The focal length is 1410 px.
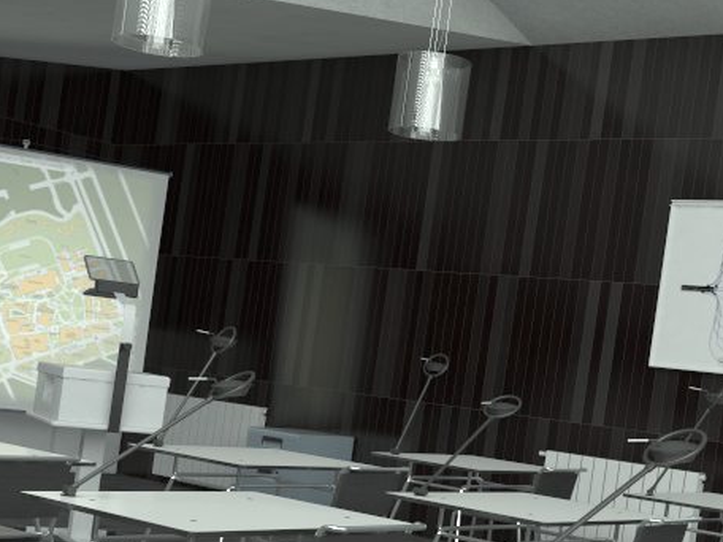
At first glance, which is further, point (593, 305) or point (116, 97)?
point (116, 97)

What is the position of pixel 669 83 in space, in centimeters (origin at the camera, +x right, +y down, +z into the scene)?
(185, -113, 844)

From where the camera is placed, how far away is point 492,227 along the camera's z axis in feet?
29.9

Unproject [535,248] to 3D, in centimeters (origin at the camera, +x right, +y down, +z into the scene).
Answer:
(110, -15, 887)

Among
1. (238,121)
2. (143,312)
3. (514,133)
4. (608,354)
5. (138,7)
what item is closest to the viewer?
(138,7)

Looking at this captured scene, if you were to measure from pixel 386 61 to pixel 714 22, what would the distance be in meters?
2.58

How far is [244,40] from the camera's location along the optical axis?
368 inches

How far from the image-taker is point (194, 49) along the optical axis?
579cm

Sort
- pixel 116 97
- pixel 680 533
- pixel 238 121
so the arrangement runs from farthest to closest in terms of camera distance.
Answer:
pixel 116 97, pixel 238 121, pixel 680 533

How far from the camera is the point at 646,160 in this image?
8443 mm

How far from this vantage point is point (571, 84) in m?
8.90

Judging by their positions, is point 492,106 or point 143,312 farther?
point 143,312

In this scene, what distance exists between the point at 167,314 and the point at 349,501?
5684 mm

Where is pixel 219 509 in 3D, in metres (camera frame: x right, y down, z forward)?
(-0.40, 0.67, 3.92)

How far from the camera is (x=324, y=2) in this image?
25.3 ft

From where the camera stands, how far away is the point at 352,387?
9.69 meters

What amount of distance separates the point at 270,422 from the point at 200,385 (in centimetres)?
79

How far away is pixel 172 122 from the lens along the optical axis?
11.3 metres

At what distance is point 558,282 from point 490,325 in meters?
0.57

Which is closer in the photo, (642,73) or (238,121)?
(642,73)

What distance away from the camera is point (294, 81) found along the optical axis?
414 inches

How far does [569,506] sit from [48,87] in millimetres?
7208

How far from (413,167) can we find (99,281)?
10.7ft
